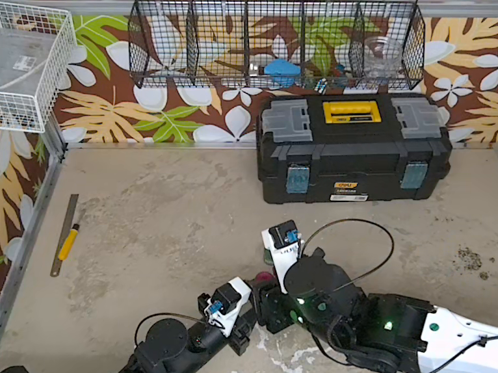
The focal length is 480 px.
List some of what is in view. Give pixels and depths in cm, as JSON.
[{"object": "black wire basket", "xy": [249, 36], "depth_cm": 98.8}, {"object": "blue object in basket", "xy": [285, 73], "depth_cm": 95.9}, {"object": "yellow handled metal file", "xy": [71, 231], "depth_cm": 105.6}, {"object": "black toolbox", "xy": [311, 147], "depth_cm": 98.6}]
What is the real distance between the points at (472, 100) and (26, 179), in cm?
108.5
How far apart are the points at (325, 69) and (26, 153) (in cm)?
72.9
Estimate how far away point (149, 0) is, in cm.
92.4
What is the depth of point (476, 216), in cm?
109.8
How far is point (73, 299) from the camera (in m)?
0.96
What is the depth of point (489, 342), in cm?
48.6
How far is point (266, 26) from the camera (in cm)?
97.0
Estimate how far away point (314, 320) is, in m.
0.56
